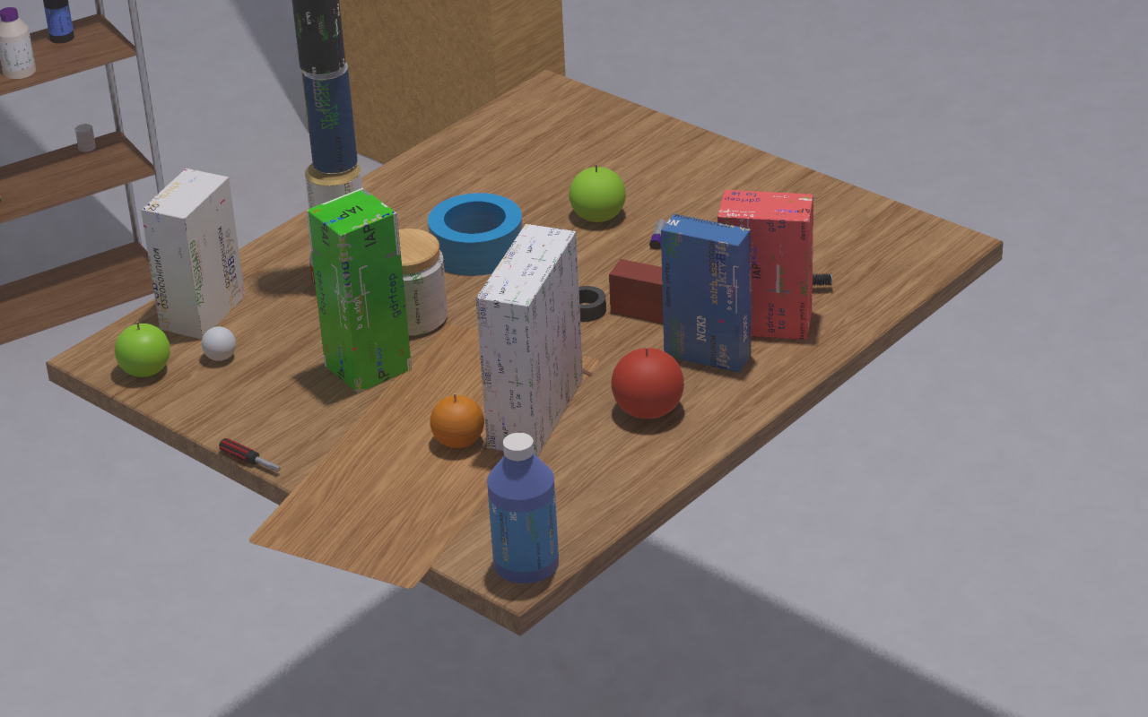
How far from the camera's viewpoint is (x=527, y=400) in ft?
9.05

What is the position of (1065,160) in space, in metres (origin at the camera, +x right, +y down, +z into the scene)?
(0.946, -0.381, 4.935)

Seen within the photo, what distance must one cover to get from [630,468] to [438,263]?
1.229ft

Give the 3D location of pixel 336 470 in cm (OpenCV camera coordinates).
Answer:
(-25.9, 12.3, 279.4)

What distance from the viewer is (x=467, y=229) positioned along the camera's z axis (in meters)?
3.18

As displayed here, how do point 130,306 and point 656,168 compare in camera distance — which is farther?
point 130,306

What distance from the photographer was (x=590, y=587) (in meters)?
3.94

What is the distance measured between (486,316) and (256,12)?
302.8 centimetres

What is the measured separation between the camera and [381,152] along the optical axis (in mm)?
5014

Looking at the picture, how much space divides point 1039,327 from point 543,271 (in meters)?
1.93

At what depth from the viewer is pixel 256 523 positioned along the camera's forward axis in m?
4.11

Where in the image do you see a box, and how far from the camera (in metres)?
[636,290], 2.993 metres

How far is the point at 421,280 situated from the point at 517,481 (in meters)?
0.47

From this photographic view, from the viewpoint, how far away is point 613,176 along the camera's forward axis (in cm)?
317.1

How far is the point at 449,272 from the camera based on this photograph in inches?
122.65

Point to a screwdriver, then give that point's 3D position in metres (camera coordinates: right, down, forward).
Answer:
(245, 453), at (-0.360, 0.105, 2.805)

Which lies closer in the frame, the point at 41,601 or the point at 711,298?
the point at 711,298

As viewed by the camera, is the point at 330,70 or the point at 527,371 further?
the point at 330,70

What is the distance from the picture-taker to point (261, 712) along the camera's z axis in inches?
147.22
